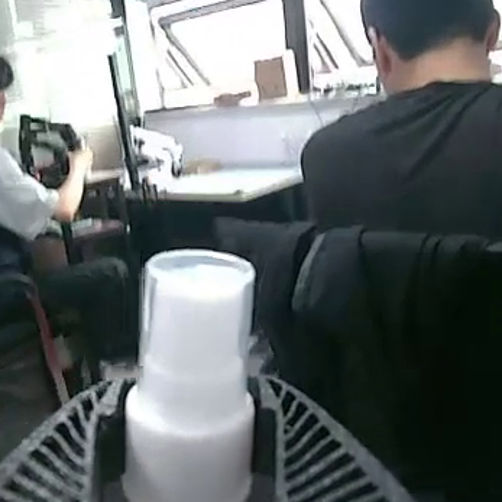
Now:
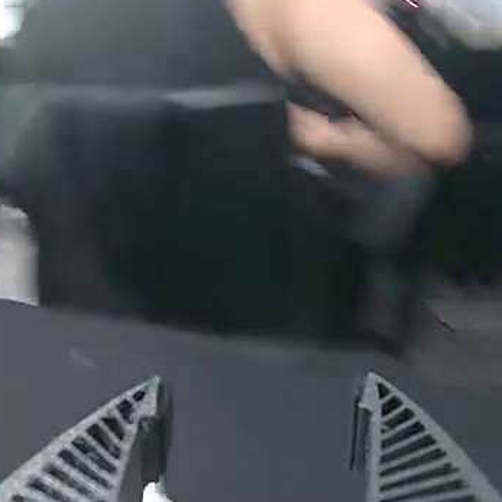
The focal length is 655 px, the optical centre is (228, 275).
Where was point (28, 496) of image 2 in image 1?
on the gripper
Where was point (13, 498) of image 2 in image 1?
on the gripper
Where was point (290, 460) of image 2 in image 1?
out of view
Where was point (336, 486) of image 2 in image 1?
out of view
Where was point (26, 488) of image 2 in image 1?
on the gripper
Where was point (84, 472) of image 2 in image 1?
on the gripper
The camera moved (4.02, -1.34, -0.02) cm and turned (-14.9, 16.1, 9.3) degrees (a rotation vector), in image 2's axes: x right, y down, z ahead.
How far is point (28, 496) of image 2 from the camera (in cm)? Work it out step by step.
Match in image 1: it moves with the camera, so can't triangulate
Depth by eye ≈ 9.4 cm
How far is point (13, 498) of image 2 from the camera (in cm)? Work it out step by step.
Match in image 1: it moves with the camera, so can't triangulate
Depth by eye ≈ 9.6 cm
